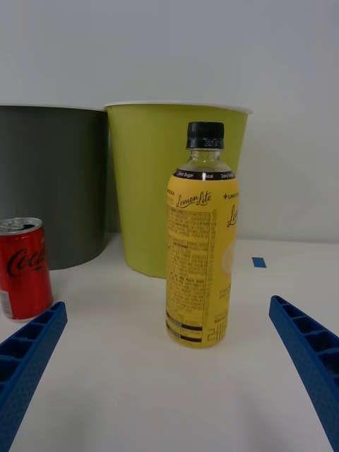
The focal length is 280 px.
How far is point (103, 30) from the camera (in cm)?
45.4
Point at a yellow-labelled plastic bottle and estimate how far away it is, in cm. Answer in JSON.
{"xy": [201, 201], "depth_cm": 21.7}
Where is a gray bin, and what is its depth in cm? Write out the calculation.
Location: (60, 168)
Edge pixels: (54, 107), (54, 268)
Apparent size = 268 − 107 = 161 px
Physical size ≈ 22.8 cm
Distance = focal length × physical size ÷ apparent size = 280 × 22.8 ÷ 161 = 39.7 cm
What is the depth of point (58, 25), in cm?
45.6
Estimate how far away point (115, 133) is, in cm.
35.5
